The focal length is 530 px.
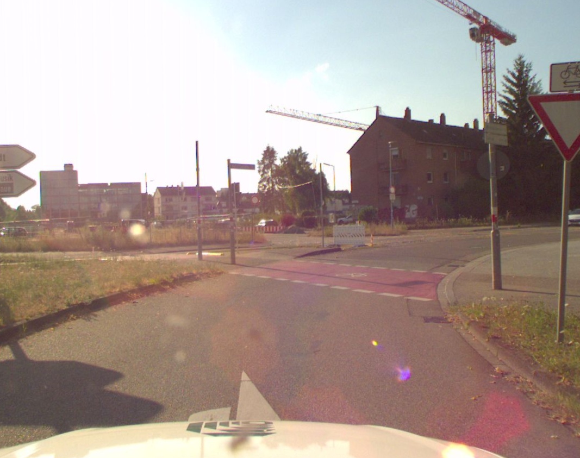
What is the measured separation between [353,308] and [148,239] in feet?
76.1

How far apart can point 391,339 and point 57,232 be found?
29.4 meters

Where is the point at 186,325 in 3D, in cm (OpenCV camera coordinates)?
(-154, 138, 755)

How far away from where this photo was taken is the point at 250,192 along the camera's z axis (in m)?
34.9

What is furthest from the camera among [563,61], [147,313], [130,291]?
[130,291]

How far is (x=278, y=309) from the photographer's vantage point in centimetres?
884

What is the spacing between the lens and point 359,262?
1712 cm

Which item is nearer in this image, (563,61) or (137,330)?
(563,61)

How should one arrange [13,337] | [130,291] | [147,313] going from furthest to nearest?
[130,291] → [147,313] → [13,337]

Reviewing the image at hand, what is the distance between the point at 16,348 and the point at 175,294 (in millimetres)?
4688

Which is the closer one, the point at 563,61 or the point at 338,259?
the point at 563,61

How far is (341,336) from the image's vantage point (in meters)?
6.84

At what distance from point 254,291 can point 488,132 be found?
5599 millimetres

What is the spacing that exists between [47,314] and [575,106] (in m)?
7.44

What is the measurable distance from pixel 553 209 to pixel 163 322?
199 feet

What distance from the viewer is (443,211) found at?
57808 millimetres

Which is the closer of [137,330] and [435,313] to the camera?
[137,330]

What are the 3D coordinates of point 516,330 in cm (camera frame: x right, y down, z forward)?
(259, 117, 661)

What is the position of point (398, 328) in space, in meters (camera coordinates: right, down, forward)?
(1.39, 1.32, 7.36)

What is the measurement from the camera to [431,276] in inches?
520

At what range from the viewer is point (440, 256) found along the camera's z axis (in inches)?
746

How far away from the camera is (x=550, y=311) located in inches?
302

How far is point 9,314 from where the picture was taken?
7315 millimetres
